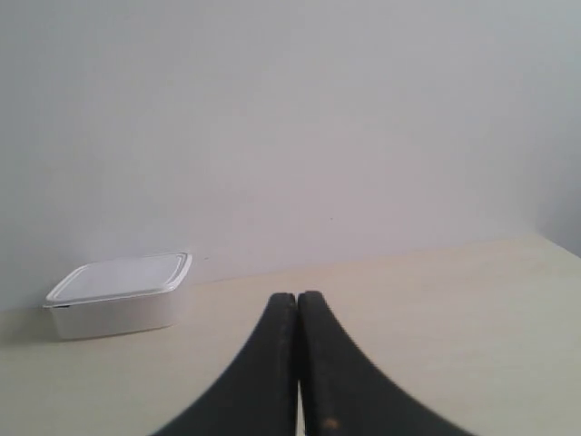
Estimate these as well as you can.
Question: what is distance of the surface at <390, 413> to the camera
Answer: Depth: 65 mm.

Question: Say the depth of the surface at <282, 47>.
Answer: Close to 660 mm.

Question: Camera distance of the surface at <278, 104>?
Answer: It's about 685 mm away.

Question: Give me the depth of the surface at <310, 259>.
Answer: Approximately 765 mm.

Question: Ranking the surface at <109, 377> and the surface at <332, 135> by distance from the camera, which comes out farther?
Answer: The surface at <332, 135> sits farther back.

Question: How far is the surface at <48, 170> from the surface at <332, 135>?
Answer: 444 mm or so.

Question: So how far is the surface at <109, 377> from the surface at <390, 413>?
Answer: Around 560 mm, point to point.

